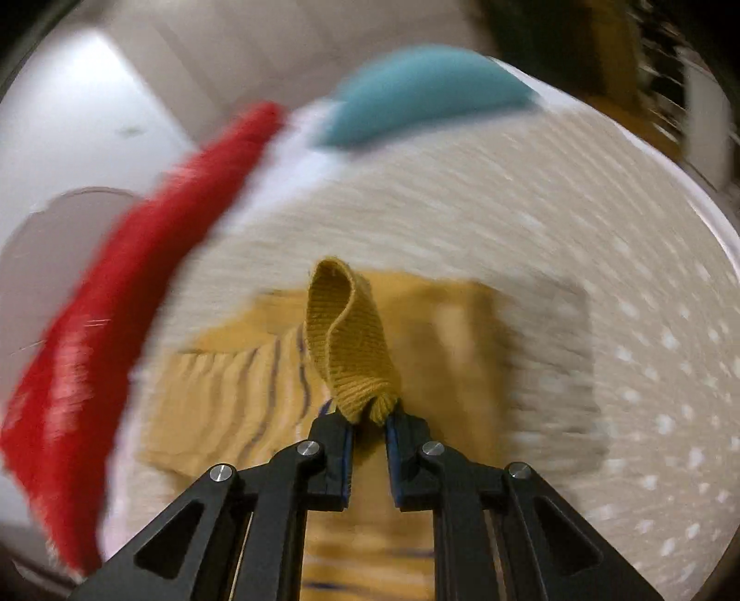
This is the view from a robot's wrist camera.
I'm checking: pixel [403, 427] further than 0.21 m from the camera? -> No
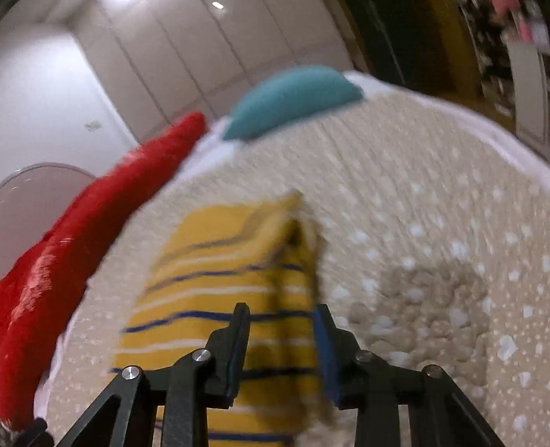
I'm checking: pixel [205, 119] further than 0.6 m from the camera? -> Yes
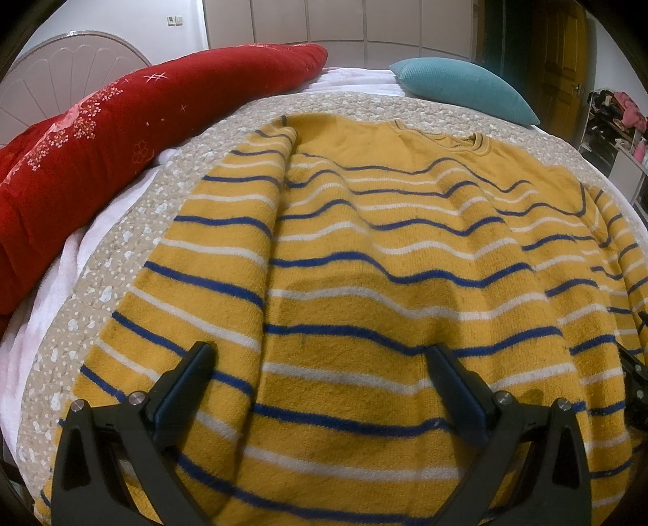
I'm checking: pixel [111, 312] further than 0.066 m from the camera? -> Yes
